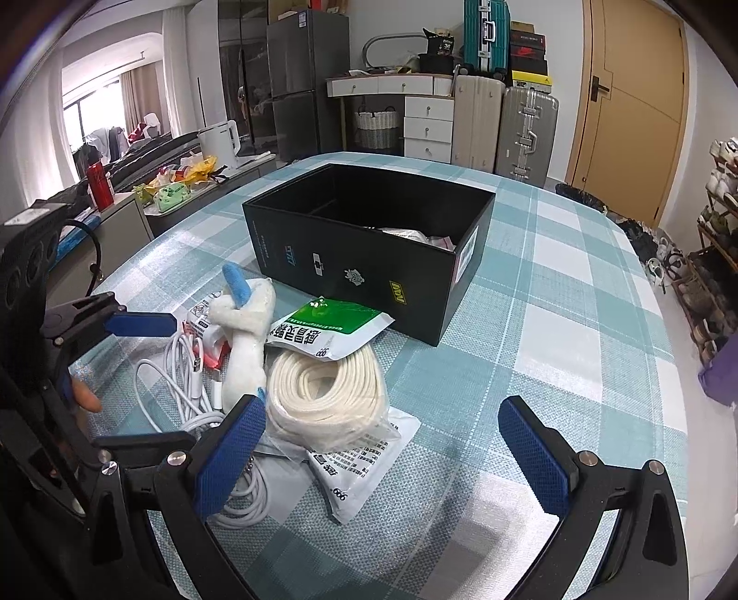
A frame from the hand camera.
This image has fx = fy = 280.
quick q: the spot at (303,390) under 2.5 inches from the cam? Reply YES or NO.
NO.
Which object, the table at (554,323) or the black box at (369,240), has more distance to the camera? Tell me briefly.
The table.
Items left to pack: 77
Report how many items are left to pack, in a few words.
77 items
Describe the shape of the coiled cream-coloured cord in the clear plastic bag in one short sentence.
It is ring-shaped, with a hole in the middle.
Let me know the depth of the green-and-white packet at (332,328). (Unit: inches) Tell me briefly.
About 6.3 inches from the camera.
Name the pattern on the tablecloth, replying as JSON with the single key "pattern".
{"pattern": "checked"}
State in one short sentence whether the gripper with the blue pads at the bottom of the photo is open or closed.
The gripper is open.
